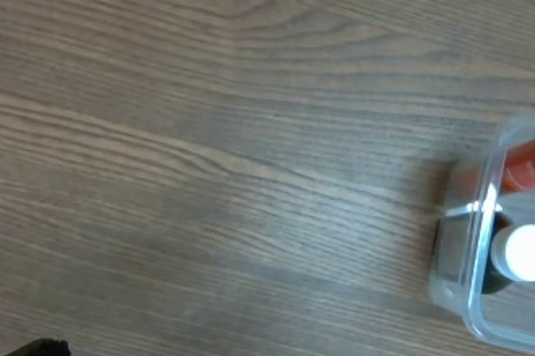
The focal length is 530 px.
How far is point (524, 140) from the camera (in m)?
0.303
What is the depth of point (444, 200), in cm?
39.3
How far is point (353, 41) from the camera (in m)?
0.397
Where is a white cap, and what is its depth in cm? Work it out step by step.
Position in the image: (522, 243)
Edge pixels: (525, 225), (525, 280)
Size in the image = 280 - 225 = 55 px
True size ≈ 2.9 cm
Distance from the camera = focal length × true size / size in the image = 530 × 2.9 / 55 = 27.9 cm
